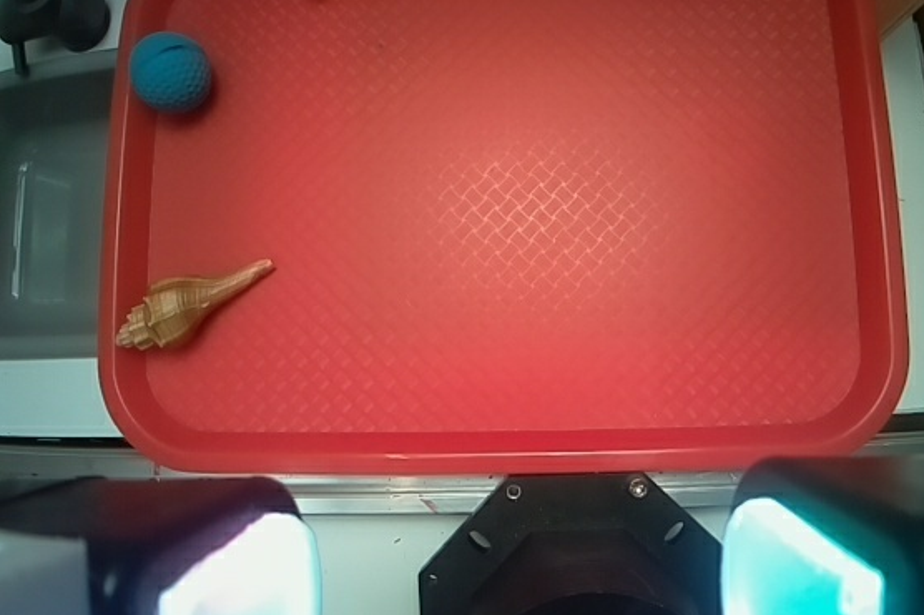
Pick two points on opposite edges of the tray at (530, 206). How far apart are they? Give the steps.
Physical size ≈ 41.5 cm
Edge pixels: (107, 191), (893, 191)
Apparent size = 893 - 107 = 786 px
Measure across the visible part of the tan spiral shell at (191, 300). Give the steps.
Physical size ≈ 2.4 cm
Edge pixels: (174, 278), (205, 317)
Apparent size = sqrt((205 - 174)^2 + (317 - 278)^2) = 50 px
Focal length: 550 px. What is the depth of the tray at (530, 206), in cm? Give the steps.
Depth = focal length * physical size / apparent size = 550 * 41.5 / 786 = 29.0 cm
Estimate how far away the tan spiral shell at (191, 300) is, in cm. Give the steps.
Depth = focal length * physical size / apparent size = 550 * 2.4 / 50 = 26.4 cm
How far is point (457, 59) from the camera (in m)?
0.293
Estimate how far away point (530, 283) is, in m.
0.283
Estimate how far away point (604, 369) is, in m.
0.279
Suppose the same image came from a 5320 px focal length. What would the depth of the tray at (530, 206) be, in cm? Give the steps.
Depth = focal length * physical size / apparent size = 5320 * 41.5 / 786 = 280.9 cm
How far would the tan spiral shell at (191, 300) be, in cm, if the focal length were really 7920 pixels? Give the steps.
Depth = focal length * physical size / apparent size = 7920 * 2.4 / 50 = 380.2 cm
